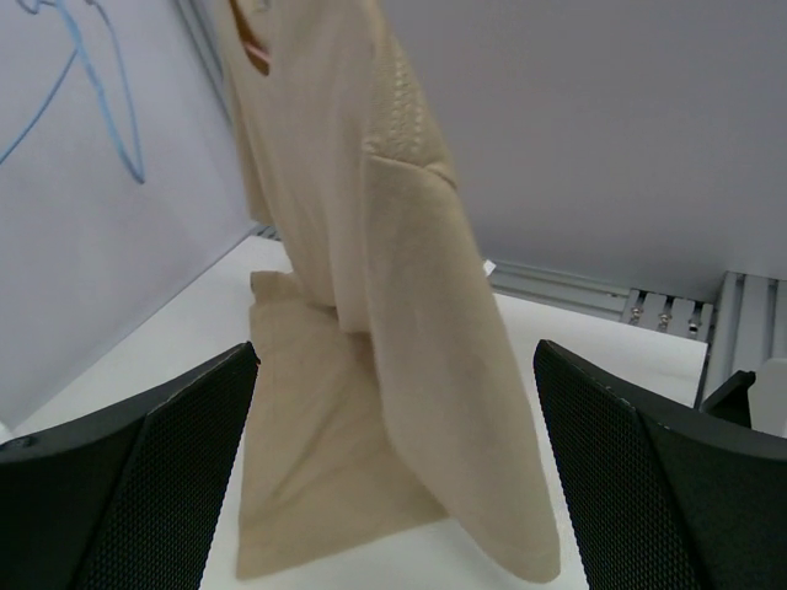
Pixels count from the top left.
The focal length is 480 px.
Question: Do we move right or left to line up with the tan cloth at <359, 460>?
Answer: Easy: left.

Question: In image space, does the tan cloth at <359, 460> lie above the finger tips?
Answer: No.

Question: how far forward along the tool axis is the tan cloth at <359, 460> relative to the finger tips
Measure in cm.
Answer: Around 9.5 cm to go.

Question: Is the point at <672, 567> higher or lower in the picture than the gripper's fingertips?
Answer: In the picture, the point at <672, 567> appears lower than the gripper's fingertips.

